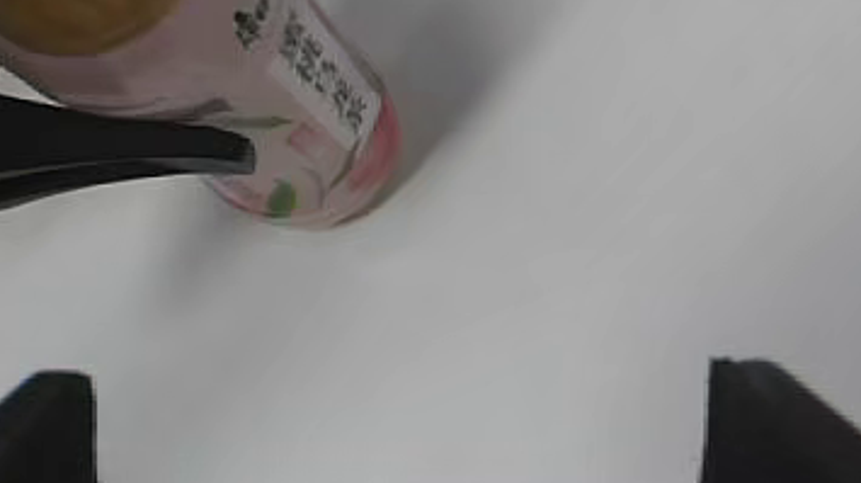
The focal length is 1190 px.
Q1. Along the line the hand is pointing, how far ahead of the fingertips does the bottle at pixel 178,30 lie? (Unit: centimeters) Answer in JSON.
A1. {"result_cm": 11.7}

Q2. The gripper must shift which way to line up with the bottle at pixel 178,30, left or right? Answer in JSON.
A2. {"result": "left"}

